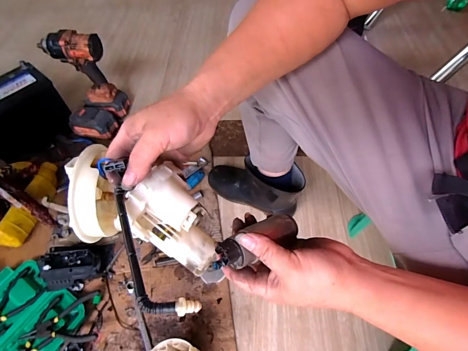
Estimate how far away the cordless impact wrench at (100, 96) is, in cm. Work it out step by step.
Edge pixels: (65, 28), (110, 139)
Actual span across the view ≈ 35.7 cm
Span in pixels = √((110 − 65)² + (139 − 28)²) = 120 px
Focal length ≈ 300 px
Distance from the camera = focal length × actual span / span in pixels = 300 × 35.7 / 120 = 89.2 cm
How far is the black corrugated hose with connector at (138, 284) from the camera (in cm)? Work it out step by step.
Edge pixels: (114, 189), (198, 312)
Actual span across the view ≈ 14.0 cm
Span in pixels = √((198 − 114)² + (312 − 189)²) = 149 px
Distance from the camera = focal length × actual span / span in pixels = 300 × 14.0 / 149 = 28.2 cm
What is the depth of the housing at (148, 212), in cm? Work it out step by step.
Edge pixels: (67, 199), (216, 244)
Actual span across the view ≈ 17.9 cm
Span in pixels = √((216 − 67)² + (244 − 199)²) = 156 px
Distance from the camera = focal length × actual span / span in pixels = 300 × 17.9 / 156 = 34.4 cm
